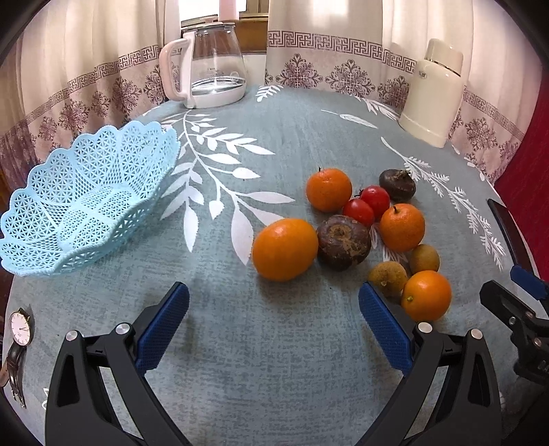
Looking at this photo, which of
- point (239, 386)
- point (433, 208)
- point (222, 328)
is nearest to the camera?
point (239, 386)

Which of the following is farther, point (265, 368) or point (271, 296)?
point (271, 296)

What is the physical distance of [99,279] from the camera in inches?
4.73

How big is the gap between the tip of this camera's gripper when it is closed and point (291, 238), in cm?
3.0

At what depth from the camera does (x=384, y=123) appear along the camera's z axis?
13.97 inches

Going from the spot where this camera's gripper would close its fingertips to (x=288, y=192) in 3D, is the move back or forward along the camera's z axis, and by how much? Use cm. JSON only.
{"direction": "forward", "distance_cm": 6.6}

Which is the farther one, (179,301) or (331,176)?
(331,176)

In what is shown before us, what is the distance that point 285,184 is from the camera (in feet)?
0.670

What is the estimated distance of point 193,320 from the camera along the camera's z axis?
4.42 inches

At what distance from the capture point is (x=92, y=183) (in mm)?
186

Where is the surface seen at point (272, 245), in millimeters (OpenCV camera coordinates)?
(0, 11, 119)

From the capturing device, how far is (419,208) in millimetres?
191

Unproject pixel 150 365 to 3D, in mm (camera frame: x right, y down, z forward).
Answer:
(-47, 54, 58)

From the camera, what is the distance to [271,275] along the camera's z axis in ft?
0.404

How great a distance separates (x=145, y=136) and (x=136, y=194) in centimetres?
7.1

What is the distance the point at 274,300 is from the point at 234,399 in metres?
0.067

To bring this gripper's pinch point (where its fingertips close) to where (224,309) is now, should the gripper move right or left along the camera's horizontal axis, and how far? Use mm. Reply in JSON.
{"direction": "left", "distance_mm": 29}

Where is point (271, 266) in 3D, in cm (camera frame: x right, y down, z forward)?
(-0.1, 2.4, 12.0)

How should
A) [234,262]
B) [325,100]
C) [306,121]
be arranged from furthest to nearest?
[325,100], [306,121], [234,262]

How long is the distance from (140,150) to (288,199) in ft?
0.588

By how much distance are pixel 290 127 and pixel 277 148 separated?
7.0 cm

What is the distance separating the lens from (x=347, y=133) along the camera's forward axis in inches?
11.54

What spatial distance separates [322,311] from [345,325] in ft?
0.057

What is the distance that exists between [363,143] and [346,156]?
0.062m

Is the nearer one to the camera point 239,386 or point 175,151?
point 239,386

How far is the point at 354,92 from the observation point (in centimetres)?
50.3

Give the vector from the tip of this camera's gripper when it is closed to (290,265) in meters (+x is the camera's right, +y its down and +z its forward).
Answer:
(0.011, -0.012, -0.010)
